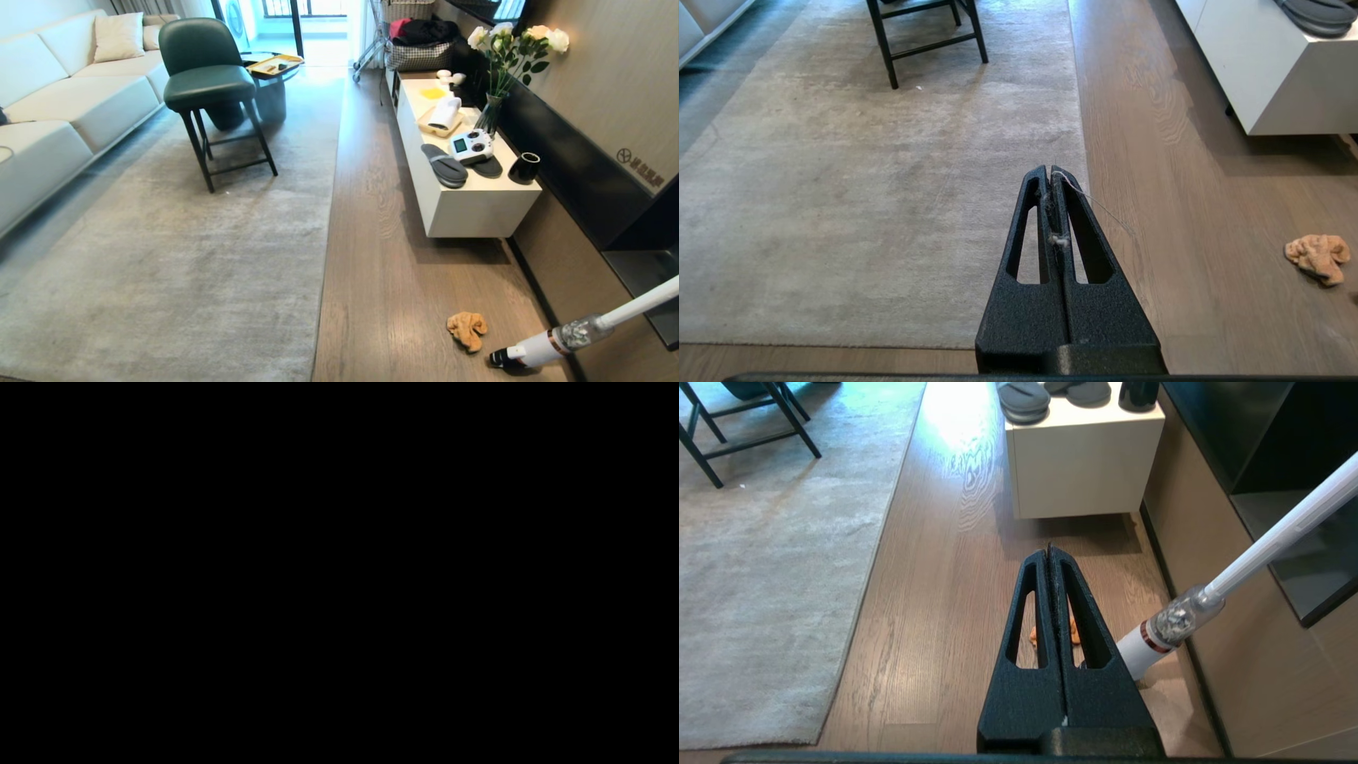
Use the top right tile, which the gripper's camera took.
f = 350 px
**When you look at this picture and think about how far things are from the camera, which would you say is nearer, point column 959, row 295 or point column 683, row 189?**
Point column 959, row 295.

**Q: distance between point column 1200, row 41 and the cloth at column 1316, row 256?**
My estimate is 89.9 cm.

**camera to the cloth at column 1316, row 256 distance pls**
It's 84.0 cm away.

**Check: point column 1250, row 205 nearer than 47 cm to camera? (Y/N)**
N

